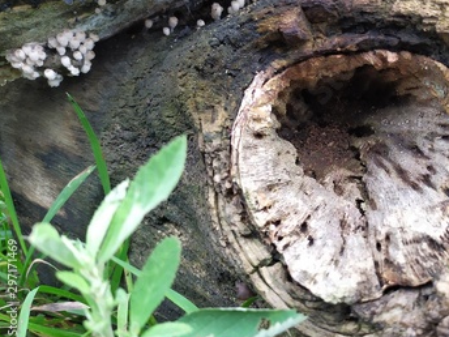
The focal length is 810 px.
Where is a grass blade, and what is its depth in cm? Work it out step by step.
Pixel: (93, 146)
Endpoints: (69, 94), (110, 191)
Size in pixels = sqrt((110 - 69)^2 + (191 - 94)^2) = 105 px
True size: about 5.1 cm
Depth = focal length * true size / size in pixels = 810 * 5.1 / 105 = 39.3 cm
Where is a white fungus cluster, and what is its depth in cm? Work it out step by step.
Pixel: (55, 56)
Endpoints: (12, 65), (94, 46)
Size in pixels = sqrt((94 - 12)^2 + (65 - 46)^2) = 84 px
True size: about 4.0 cm
Depth = focal length * true size / size in pixels = 810 * 4.0 / 84 = 38.6 cm
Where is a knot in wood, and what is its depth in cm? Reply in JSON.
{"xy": [363, 169], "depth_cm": 36.7}
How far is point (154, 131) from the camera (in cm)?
38.3
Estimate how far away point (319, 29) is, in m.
0.369
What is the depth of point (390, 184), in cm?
35.1
